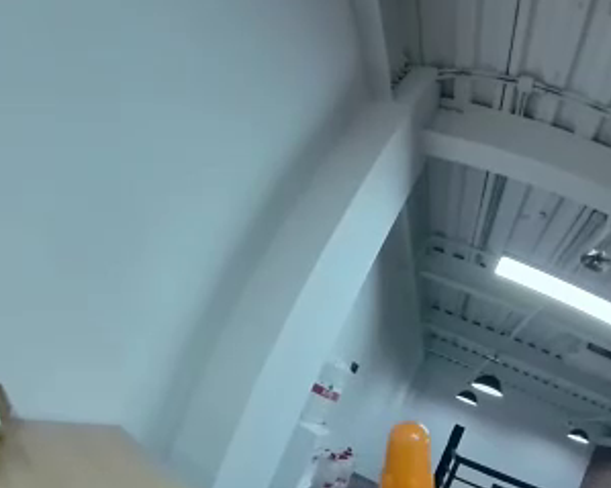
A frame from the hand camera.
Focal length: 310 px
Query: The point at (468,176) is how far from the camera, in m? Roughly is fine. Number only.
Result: 2.3
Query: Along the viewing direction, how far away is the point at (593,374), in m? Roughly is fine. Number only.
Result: 2.8
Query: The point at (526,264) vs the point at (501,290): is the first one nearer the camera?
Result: Yep.
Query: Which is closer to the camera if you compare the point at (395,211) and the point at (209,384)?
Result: point at (209,384)
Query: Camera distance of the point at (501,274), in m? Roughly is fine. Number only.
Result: 1.9
